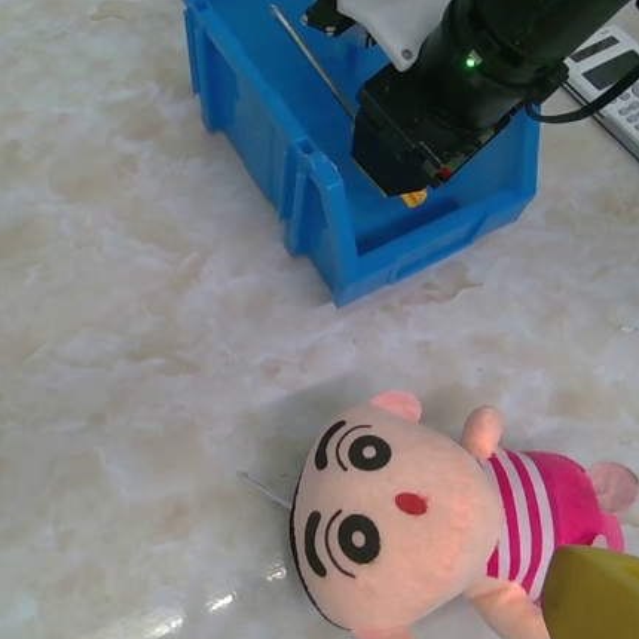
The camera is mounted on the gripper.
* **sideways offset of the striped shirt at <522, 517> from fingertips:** right: 13.7 centimeters
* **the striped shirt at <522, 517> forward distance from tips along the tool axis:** 16.3 centimeters
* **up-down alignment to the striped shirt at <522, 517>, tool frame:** down: 13.2 centimeters
